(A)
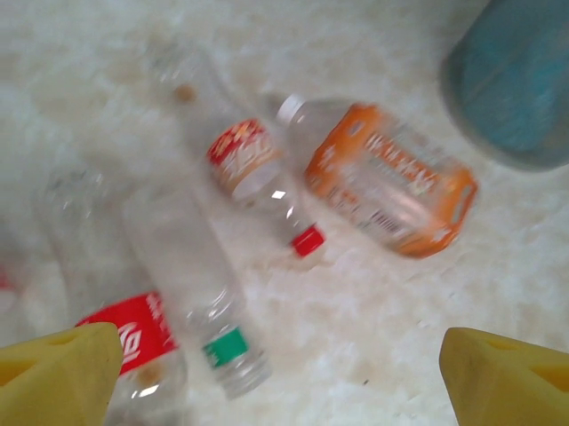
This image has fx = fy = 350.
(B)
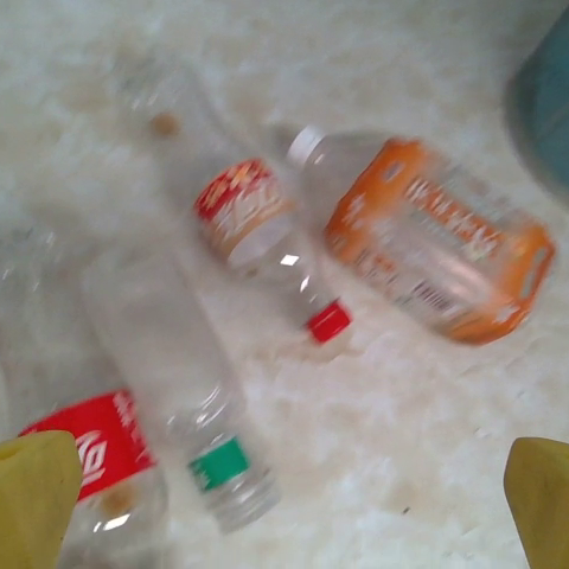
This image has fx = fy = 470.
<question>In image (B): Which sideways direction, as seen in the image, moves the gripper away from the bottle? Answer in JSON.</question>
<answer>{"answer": "left"}</answer>
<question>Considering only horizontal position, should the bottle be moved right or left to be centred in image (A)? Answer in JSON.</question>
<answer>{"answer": "left"}</answer>
